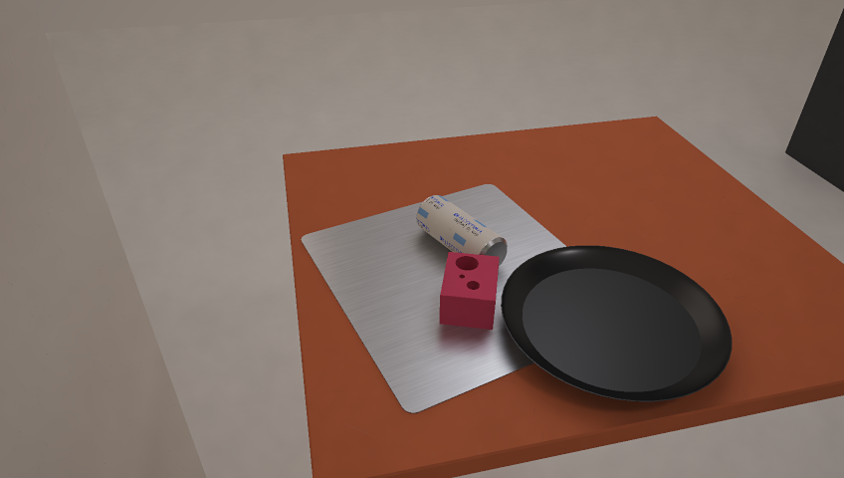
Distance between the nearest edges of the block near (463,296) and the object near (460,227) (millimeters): 5
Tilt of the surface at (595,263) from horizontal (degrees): 29
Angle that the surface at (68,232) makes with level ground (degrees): 90
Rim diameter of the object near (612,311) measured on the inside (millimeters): 252
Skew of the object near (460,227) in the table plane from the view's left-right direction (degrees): 52
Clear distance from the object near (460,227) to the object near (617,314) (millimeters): 28
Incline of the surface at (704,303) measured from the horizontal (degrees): 36
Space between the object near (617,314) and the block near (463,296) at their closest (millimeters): 6
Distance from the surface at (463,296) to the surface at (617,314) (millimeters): 190
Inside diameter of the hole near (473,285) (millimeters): 16
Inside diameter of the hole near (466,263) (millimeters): 28
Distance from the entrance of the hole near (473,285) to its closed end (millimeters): 12
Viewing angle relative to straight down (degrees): 54
